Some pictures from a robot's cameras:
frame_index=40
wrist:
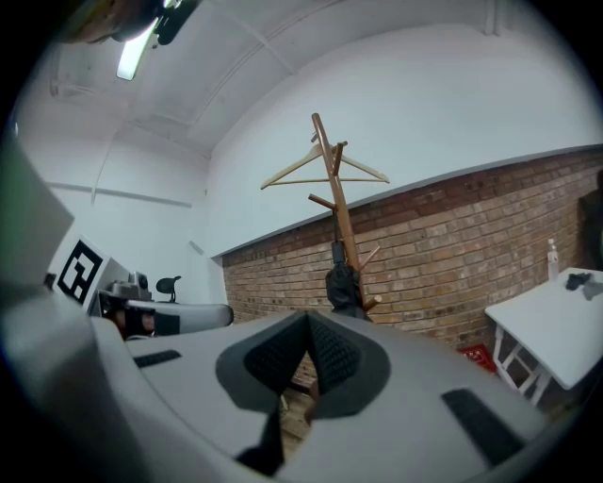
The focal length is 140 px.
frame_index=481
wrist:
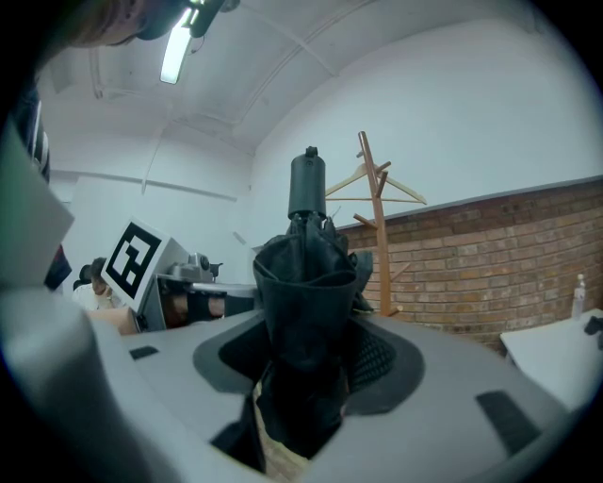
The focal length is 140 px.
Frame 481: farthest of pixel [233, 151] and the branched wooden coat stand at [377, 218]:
Pixel [233, 151]
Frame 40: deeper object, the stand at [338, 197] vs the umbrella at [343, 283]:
The stand
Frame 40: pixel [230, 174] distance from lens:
139cm
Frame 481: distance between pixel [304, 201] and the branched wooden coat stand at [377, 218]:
39cm
